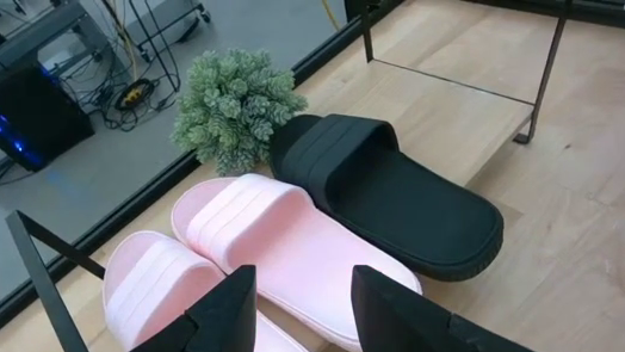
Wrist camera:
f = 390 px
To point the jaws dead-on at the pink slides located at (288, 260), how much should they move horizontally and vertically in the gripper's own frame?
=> 0.1 in to the right; 3.4 in down.
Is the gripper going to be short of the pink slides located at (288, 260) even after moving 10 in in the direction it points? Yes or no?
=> No.
